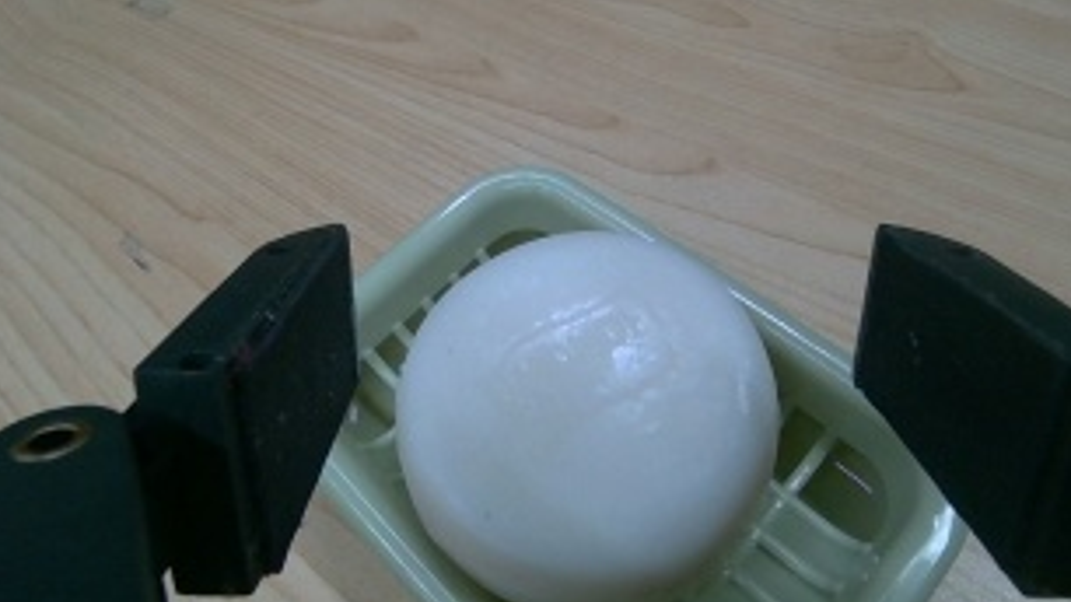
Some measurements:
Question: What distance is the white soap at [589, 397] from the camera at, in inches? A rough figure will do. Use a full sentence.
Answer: The range from the camera to the white soap at [589, 397] is 5 in.

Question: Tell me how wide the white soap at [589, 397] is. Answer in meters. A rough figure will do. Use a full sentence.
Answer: The span of the white soap at [589, 397] from edge to edge is 0.06 m.

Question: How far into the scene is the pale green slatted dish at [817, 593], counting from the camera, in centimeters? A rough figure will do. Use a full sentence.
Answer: The camera is separated from the pale green slatted dish at [817, 593] by 13 cm.

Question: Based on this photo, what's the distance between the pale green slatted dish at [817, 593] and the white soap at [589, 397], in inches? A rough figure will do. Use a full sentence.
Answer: The distance separating the pale green slatted dish at [817, 593] and the white soap at [589, 397] is roughly 2 in.

